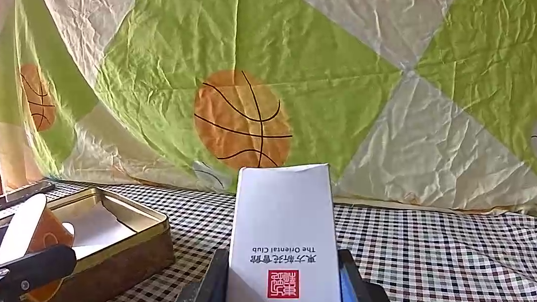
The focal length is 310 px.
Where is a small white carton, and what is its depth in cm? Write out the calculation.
Pixel: (283, 283)
Edge pixels: (229, 260), (336, 254)
Size in pixels = sqrt((336 - 229)^2 + (260 - 254)^2) = 107 px
True size ≈ 3.9 cm
Distance = focal length * true size / size in pixels = 310 * 3.9 / 107 = 11.3 cm
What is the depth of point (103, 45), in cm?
45.4
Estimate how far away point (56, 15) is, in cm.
44.9
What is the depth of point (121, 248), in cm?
25.7
